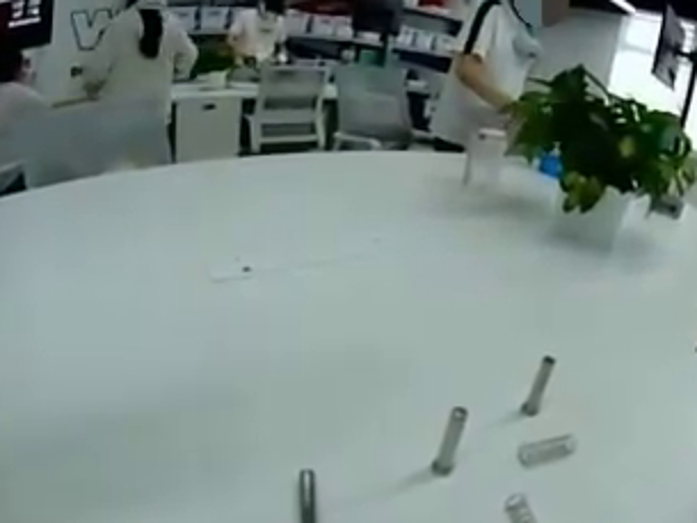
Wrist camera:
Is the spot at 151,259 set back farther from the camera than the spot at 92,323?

Yes

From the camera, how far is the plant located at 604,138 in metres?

Around 0.746 meters

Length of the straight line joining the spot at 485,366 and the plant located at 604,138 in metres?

Around 0.536 meters

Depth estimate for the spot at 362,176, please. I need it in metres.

Around 1.085 meters

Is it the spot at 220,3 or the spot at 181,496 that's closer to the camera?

The spot at 181,496

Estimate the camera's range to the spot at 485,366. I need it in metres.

Around 0.456 meters

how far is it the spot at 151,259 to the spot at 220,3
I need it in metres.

Around 5.520 meters

